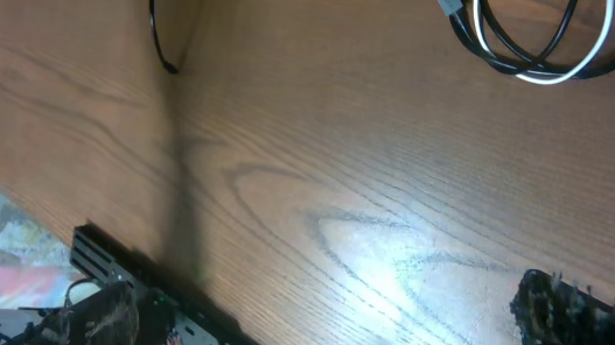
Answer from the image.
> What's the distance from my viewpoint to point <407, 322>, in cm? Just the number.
33.4
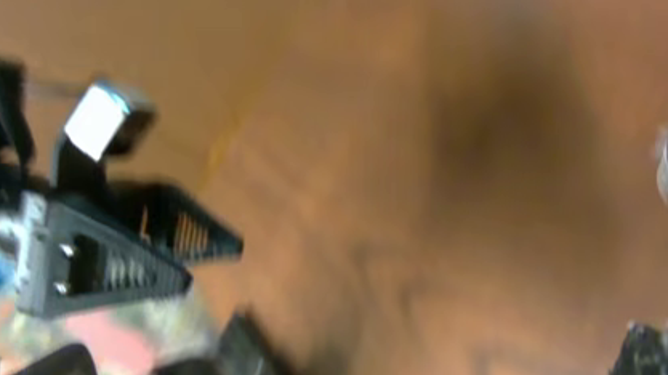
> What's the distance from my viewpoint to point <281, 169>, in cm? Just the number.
80.9
